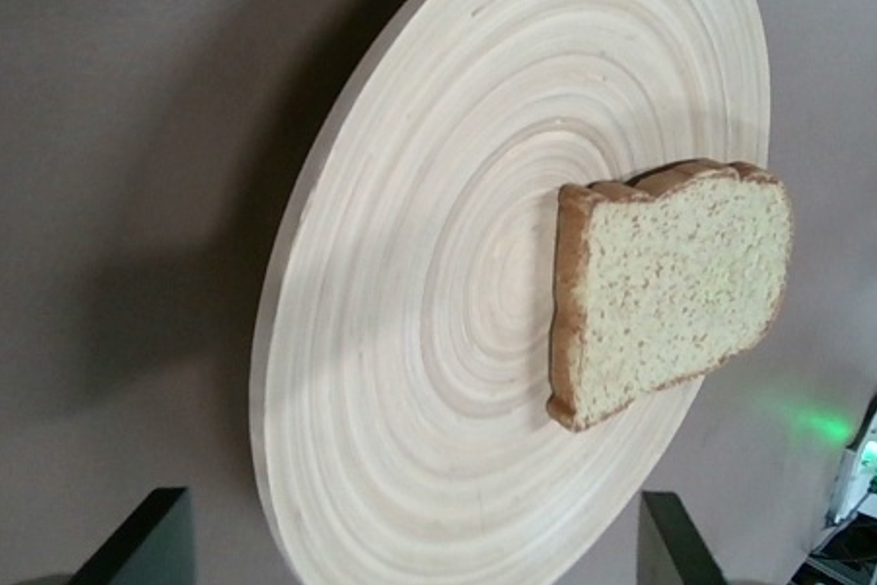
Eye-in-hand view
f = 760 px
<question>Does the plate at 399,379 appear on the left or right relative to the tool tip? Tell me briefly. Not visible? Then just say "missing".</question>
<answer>Hmm, left.</answer>
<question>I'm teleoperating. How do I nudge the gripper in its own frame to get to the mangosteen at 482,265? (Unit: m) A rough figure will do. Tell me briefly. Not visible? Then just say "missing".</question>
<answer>missing</answer>
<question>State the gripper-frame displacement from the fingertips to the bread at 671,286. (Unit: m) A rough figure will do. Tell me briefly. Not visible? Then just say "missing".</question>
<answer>The move is 0.11m right, 0.03m up and 0.20m forward.</answer>
